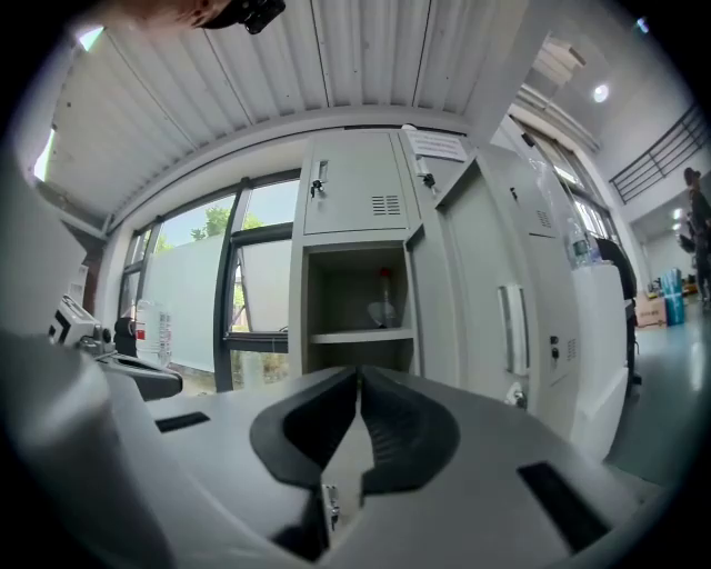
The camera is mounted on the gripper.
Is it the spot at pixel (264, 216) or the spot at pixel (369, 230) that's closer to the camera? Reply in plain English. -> That's the spot at pixel (369, 230).
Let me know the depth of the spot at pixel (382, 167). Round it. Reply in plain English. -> I'd estimate 17 in.
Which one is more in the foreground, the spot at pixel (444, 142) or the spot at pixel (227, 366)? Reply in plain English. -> The spot at pixel (444, 142) is closer to the camera.
